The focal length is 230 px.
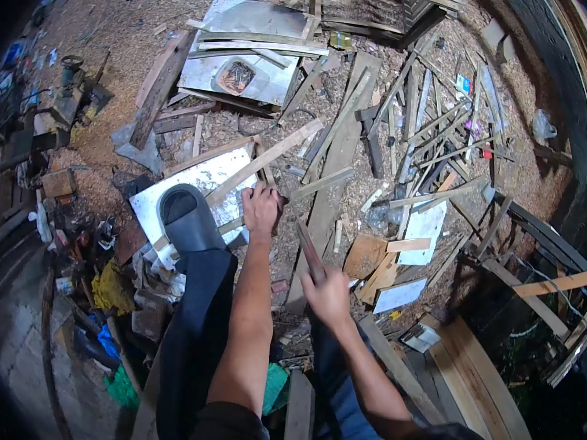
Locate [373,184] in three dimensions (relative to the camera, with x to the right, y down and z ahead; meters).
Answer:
(0.321, -0.143, 0.867)

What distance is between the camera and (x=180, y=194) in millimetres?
436

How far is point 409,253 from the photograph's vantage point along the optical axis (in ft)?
3.11

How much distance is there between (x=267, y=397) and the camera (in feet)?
3.80

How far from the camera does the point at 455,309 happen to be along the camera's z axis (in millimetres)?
1203

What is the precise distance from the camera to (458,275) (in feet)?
3.65

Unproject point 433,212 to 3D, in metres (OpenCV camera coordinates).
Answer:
(0.615, -0.036, 0.858)

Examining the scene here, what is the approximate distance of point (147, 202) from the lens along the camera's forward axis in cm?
48.1

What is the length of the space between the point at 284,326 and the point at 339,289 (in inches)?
36.33

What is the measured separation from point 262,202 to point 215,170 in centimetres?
13.3

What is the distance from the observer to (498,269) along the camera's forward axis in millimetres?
708

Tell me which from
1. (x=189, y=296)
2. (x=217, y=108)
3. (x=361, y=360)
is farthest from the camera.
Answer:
(x=217, y=108)

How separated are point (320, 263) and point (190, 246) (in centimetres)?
27.2

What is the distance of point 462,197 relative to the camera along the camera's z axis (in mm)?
869

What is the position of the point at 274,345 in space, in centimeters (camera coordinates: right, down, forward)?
(-11.9, 73.2, 117.1)

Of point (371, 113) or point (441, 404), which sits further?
point (441, 404)

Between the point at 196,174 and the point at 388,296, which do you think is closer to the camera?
the point at 196,174

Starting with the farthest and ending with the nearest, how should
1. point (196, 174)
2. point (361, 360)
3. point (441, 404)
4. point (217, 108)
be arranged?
point (441, 404) → point (217, 108) → point (196, 174) → point (361, 360)

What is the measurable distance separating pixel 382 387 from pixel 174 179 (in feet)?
1.94

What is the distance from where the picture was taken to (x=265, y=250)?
0.44m

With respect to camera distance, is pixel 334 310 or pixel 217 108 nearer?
pixel 334 310

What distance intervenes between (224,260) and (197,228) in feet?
0.28

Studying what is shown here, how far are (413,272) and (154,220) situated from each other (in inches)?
46.90
